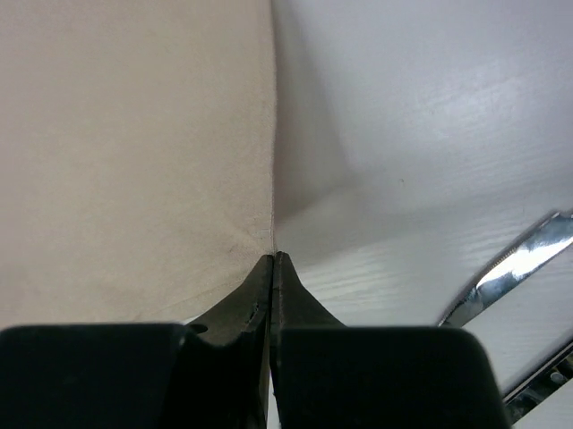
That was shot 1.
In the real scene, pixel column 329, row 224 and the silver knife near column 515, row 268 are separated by 111 mm, point to point.
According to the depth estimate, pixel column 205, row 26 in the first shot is 223 mm from the camera.
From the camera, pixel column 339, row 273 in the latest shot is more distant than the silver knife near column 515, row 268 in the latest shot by 38 mm.
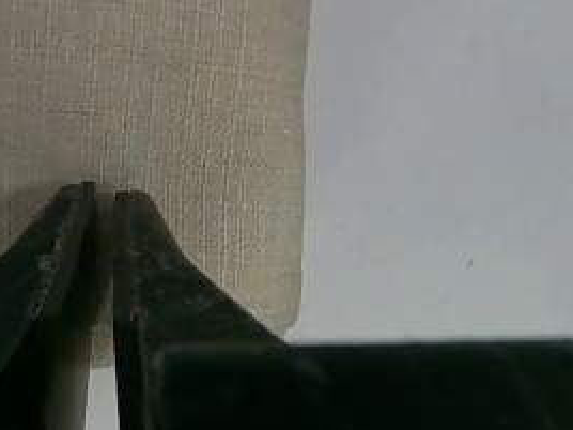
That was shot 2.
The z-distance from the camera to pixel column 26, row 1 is 137 mm.
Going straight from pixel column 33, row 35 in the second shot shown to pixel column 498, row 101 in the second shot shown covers 161 mm.
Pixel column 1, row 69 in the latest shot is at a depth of 138 mm.
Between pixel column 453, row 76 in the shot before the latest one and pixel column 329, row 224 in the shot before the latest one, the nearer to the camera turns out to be pixel column 453, row 76 in the shot before the latest one.
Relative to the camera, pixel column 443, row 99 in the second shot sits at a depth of 245 mm.
